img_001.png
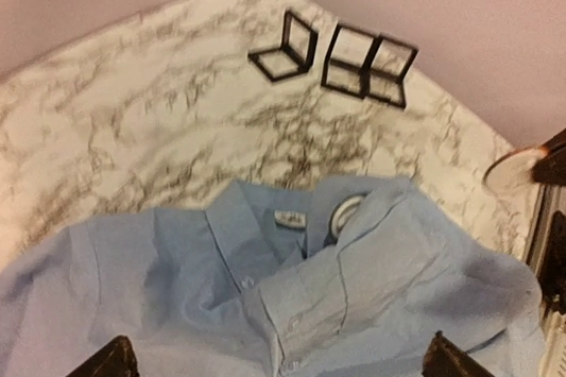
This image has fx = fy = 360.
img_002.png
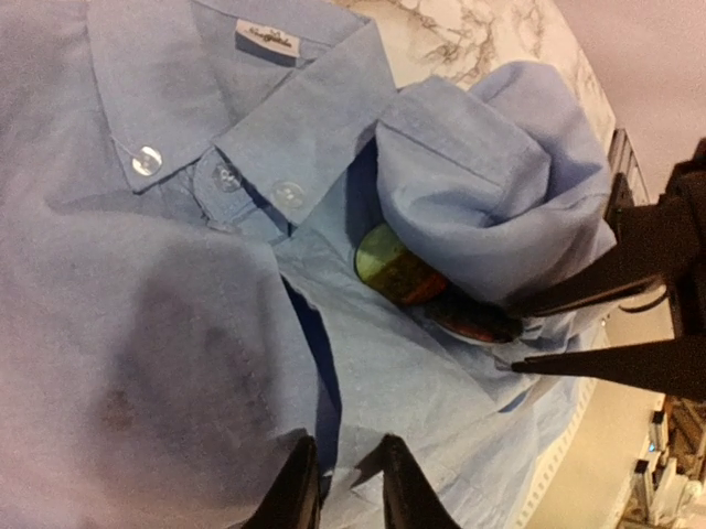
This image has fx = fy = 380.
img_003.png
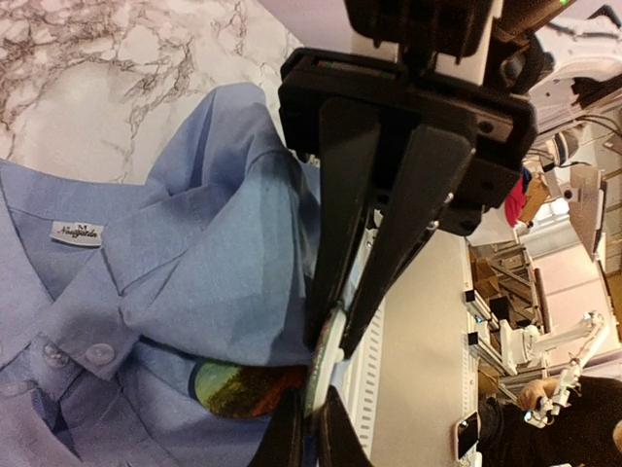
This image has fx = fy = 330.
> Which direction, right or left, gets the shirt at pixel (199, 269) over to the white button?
Left.
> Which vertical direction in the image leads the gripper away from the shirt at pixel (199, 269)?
Down.
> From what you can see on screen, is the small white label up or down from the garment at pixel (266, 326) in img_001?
Up.
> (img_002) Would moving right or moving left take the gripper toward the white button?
Left.
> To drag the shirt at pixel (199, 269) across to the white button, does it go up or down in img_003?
Down.
